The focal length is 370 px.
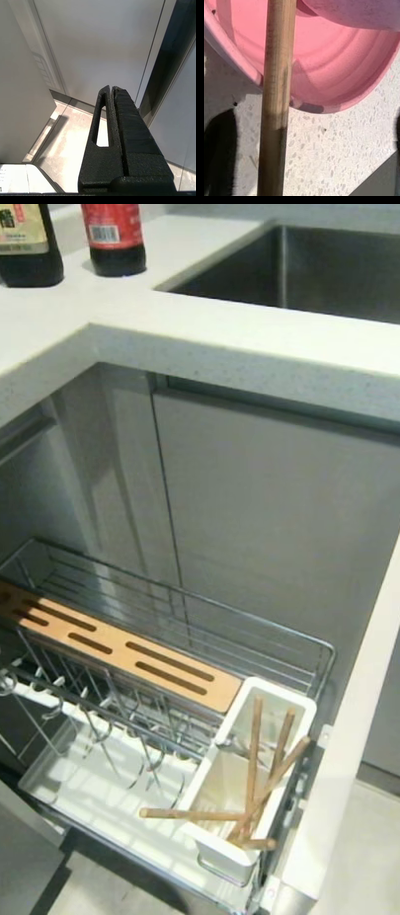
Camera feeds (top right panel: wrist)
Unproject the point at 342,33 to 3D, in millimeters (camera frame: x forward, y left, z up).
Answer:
(191, -20, 32)

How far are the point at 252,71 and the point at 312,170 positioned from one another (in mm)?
107

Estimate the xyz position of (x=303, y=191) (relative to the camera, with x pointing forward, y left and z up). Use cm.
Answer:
(19.5, 0.0, -5.1)

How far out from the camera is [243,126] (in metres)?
0.150

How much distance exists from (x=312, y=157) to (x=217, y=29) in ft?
0.389

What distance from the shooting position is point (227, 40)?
0.097 m

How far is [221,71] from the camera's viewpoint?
135 mm

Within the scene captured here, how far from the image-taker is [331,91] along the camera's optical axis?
16.5 centimetres

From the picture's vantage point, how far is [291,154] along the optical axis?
0.182 metres

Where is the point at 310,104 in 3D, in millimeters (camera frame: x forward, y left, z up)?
(141, -3, -3)

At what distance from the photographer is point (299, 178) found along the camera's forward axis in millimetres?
190

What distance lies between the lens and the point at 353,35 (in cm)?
19.7

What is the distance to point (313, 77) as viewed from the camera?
17.0cm

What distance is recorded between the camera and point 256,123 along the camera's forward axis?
157mm
